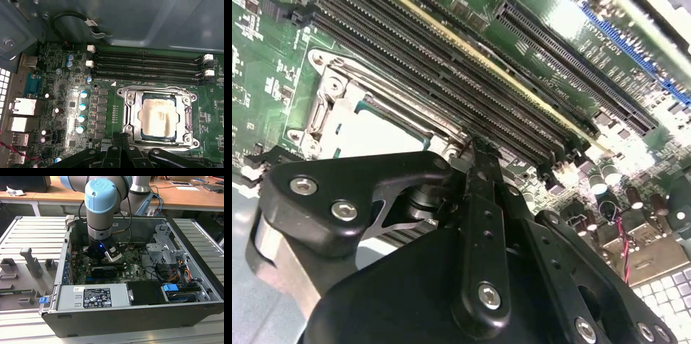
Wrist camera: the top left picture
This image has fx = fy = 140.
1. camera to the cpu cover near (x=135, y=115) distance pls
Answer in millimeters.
166mm or so.
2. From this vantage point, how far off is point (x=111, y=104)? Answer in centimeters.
Roughly 17.3cm from the viewpoint.
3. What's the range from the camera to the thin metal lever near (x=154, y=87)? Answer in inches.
Close to 7.0in.
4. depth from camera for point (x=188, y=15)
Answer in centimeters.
The camera is 12.7cm from point (x=188, y=15).
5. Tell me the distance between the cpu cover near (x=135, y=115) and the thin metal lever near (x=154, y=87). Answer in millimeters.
About 44mm apart.
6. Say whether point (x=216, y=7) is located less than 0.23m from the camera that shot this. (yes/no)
yes
